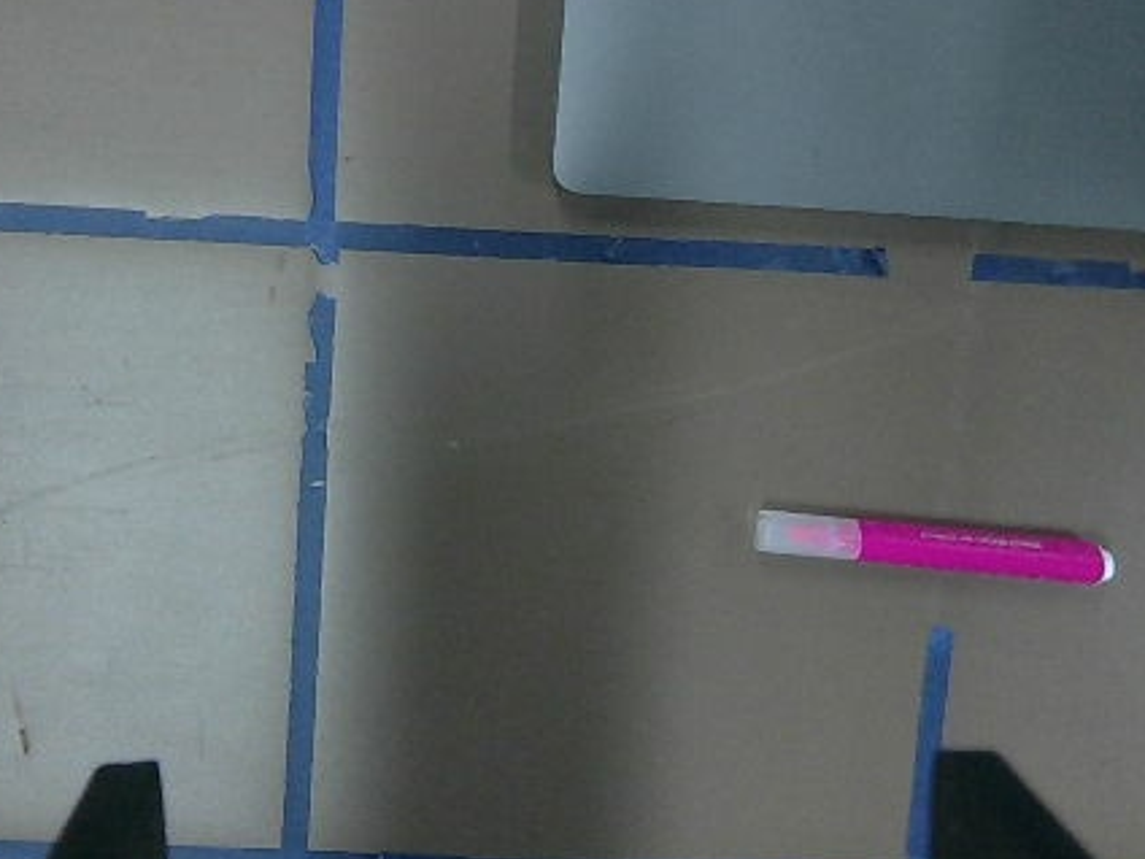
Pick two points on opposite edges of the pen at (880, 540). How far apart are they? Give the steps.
Real span ≈ 13.5 cm
Edges: (754, 529), (1114, 563)
Span in the image = √((1114 − 754)² + (563 − 529)²) = 362 px
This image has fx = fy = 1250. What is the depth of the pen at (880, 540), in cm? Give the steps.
Depth = focal length × real span / span in the image = 1250 × 13.5 / 362 = 46.6 cm
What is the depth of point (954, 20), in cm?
44.0
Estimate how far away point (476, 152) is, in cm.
44.9
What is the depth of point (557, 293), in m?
0.457
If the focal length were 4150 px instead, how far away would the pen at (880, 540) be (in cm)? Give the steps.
Depth = focal length × real span / span in the image = 4150 × 13.5 / 362 = 154.8 cm
